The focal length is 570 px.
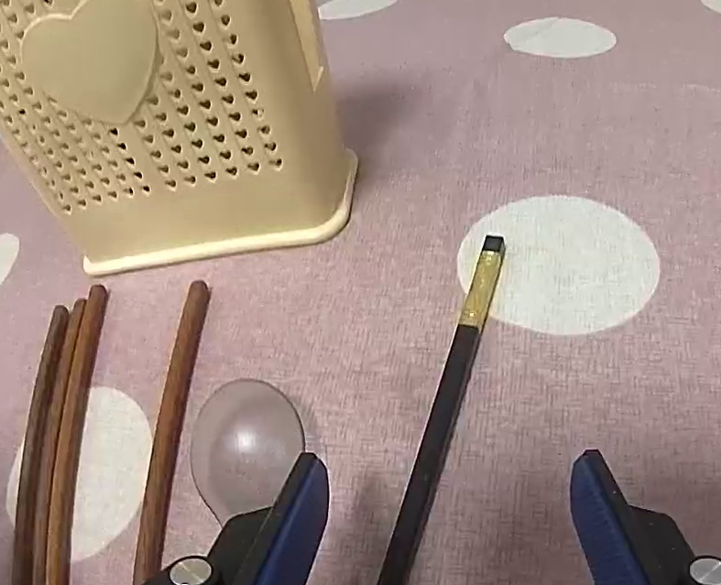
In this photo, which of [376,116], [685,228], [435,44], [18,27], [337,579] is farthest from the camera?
[435,44]

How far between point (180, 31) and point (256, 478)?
135mm

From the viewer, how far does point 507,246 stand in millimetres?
196

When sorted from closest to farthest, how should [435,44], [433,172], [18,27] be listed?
[18,27] < [433,172] < [435,44]

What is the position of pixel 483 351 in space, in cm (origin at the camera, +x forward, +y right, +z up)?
(16.8, 3.7, -1.8)

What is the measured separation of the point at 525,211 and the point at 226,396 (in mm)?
128

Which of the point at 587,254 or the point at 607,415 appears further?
the point at 587,254

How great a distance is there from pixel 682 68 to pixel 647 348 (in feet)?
0.674

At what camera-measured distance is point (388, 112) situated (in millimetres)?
281

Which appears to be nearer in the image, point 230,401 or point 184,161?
point 230,401

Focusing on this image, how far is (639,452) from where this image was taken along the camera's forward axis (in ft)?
0.436

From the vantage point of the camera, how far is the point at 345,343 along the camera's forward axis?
18.4cm

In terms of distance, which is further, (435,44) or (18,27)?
(435,44)

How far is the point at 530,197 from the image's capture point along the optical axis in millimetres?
211

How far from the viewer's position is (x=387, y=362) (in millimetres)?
174

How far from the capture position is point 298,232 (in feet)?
0.725

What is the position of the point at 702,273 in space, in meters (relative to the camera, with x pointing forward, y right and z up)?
(0.167, 0.115, 0.008)

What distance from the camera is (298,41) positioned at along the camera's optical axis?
173mm

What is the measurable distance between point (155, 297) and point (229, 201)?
2.03 inches

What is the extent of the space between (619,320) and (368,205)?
112 mm

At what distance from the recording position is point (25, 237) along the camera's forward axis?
0.299m

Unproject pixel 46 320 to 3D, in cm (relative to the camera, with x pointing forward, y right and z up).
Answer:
(23.7, -15.0, -1.1)

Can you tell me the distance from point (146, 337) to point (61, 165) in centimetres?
8.0
